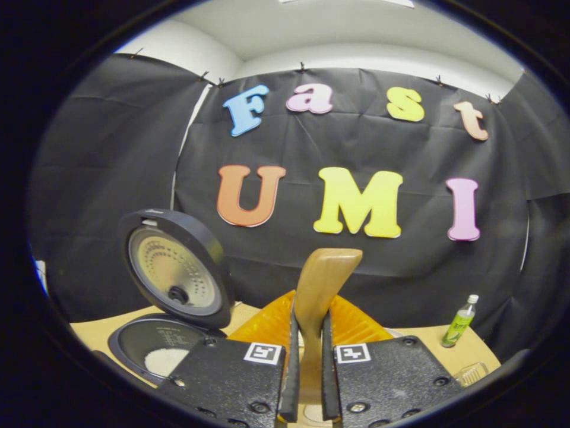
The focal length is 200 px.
- Compute the depth of the wooden spoon at pixel column 322, row 279 in camera coordinates. I need it in millimeters.
- 95 millimeters
- hey which is further back, the spot at column 160, row 164 or the spot at column 196, row 107
- the spot at column 196, row 107
- What's the camera depth reading for the spot at column 344, row 212 in millimeters?
- 727 millimeters
- Depth reading at the spot at column 254, row 277 in millimeters?
- 764 millimeters
- Estimate the true distance between the spot at column 344, row 212 and the wooden spoon at pixel column 322, row 279. I need it in millimeters.
- 668 millimeters
- So how far is the spot at column 196, row 107 from the spot at column 366, row 258 in millimeters?
- 1295 millimeters
- Can you tell how far the spot at column 314, row 213 is from the camera in millimeters?
- 752 millimeters
- What distance separates the spot at column 366, row 258 from the camera in millimeters?
- 687 millimeters
